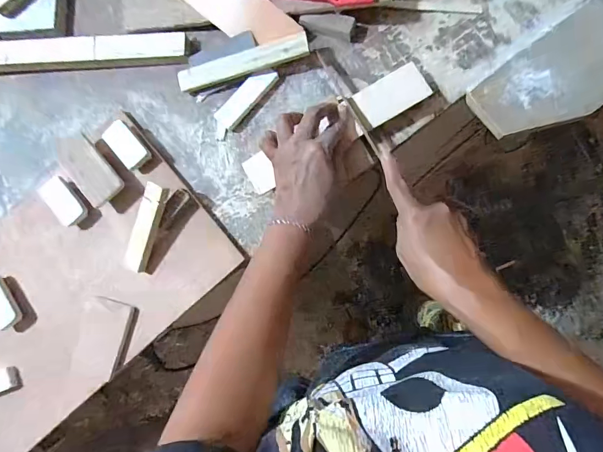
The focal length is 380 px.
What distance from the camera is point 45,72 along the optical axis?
48.2 centimetres

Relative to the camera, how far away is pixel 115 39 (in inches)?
18.53

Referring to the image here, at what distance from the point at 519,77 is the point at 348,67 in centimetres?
18.6

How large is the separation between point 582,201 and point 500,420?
117.1cm

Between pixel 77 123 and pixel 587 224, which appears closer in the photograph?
pixel 77 123

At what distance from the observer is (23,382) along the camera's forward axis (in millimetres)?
449

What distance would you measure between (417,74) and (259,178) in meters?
0.203

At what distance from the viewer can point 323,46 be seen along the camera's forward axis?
43.9 cm

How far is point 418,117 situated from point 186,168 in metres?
0.275

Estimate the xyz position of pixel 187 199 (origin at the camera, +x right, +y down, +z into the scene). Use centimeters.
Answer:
(-12.6, -2.9, 42.0)

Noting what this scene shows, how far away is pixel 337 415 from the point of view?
23.7cm

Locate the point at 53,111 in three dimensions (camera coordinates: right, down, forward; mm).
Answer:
(-313, -145, 476)

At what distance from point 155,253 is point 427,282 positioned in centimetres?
29.3

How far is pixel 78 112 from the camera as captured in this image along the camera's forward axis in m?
0.473

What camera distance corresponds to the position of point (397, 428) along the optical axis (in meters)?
0.226

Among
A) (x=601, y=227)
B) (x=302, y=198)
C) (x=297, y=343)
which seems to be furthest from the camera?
(x=601, y=227)

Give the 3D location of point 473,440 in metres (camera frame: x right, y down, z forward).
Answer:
(0.095, 0.118, 0.208)

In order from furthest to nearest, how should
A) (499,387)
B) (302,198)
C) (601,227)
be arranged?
(601,227) > (302,198) > (499,387)

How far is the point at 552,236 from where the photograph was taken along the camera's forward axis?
3.738 feet

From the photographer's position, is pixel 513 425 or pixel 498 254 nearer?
pixel 513 425

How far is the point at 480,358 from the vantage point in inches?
11.40

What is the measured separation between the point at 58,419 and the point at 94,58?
0.435m

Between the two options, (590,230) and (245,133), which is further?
(590,230)
